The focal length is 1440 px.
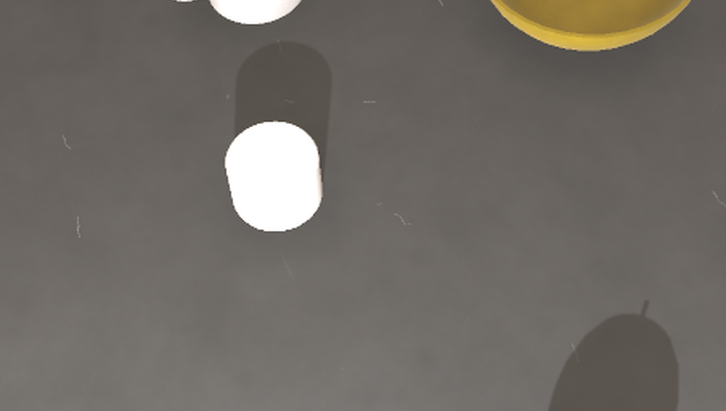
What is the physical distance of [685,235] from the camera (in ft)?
3.231

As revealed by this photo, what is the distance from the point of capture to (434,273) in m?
0.976

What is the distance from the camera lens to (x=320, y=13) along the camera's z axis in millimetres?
1101

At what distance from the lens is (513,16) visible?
1.021 meters

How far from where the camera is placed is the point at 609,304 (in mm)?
959

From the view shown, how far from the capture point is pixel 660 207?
0.997 metres

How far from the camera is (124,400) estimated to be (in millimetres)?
934
